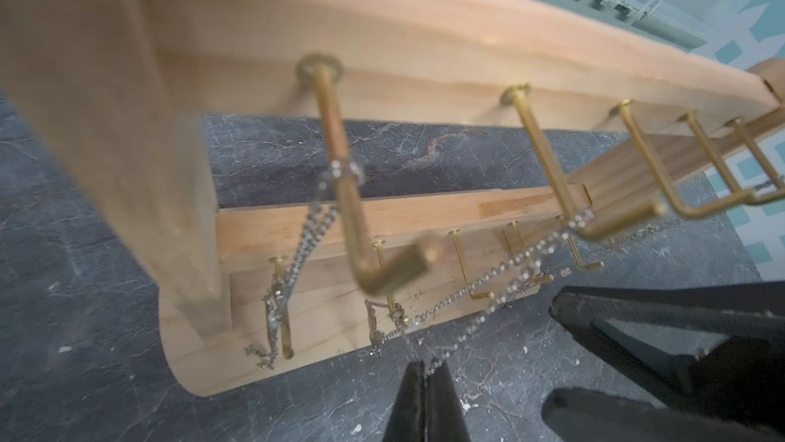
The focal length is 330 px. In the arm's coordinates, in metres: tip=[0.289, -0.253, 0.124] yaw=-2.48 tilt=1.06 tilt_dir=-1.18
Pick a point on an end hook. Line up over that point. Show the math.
End hook: at (343, 199)
Going straight down, the gripper lands at: (339, 394)
Error right in the image: about -0.040 m
Error up in the image: about 0.015 m
Image right, in the arm's axes = (cos(yaw), sin(yaw)) = (cos(-2.48), sin(-2.48)) = (-0.789, -0.614)
Image up, in the arm's axes = (-sin(yaw), cos(yaw)) = (0.614, -0.789)
Move = error right * image right + error up * image up = -0.040 * (-0.789, -0.614) + 0.015 * (0.614, -0.789) = (0.041, 0.013) m
Goal = tip + move = (0.289, -0.253) + (0.041, 0.013) = (0.330, -0.240) m
Distance to move = sqrt(0.041^2 + 0.013^2) = 0.043 m
Lined up to begin with (within 0.02 m)? 0.043 >= 0.02, so no
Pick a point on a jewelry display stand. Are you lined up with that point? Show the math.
Jewelry display stand: at (409, 33)
Going straight down, the gripper lands at: (339, 394)
Error right in the image: about -0.035 m, after correcting for the viewing angle (in raw pixels, the point is right of the landing spot)
Error up in the image: about 0.039 m
Image right, in the arm's axes = (cos(yaw), sin(yaw)) = (cos(-2.48), sin(-2.48)) = (-0.789, -0.614)
Image up, in the arm's axes = (-sin(yaw), cos(yaw)) = (0.614, -0.789)
Move = error right * image right + error up * image up = -0.035 * (-0.789, -0.614) + 0.039 * (0.614, -0.789) = (0.052, -0.009) m
Goal = tip + move = (0.289, -0.253) + (0.052, -0.009) = (0.341, -0.262) m
Distance to move = sqrt(0.052^2 + (-0.009)^2) = 0.053 m
Lined up (within 0.02 m)? 0.053 >= 0.02, so no
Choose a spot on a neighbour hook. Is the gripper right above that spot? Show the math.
Neighbour hook: at (559, 180)
Going straight down, the gripper lands at: (339, 394)
Error right in the image: about -0.002 m
Error up in the image: about 0.028 m
Image right, in the arm's axes = (cos(yaw), sin(yaw)) = (cos(-2.48), sin(-2.48)) = (-0.789, -0.614)
Image up, in the arm's axes = (-sin(yaw), cos(yaw)) = (0.614, -0.789)
Move = error right * image right + error up * image up = -0.002 * (-0.789, -0.614) + 0.028 * (0.614, -0.789) = (0.019, -0.021) m
Goal = tip + move = (0.289, -0.253) + (0.019, -0.021) = (0.308, -0.274) m
Distance to move = sqrt(0.019^2 + (-0.021)^2) = 0.028 m
Lined up (within 0.02 m)? 0.028 >= 0.02, so no
